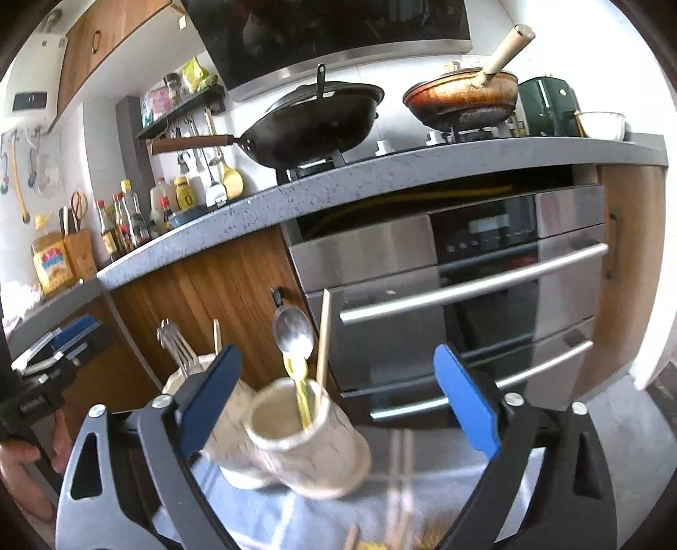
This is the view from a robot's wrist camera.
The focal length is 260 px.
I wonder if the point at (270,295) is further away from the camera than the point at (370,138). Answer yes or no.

no

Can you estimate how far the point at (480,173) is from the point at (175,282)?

51.1 centimeters

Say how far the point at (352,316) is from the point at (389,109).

77.1 centimeters

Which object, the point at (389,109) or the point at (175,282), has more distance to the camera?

the point at (389,109)

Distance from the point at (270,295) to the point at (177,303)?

19.4 centimeters

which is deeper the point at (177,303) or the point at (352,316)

the point at (177,303)

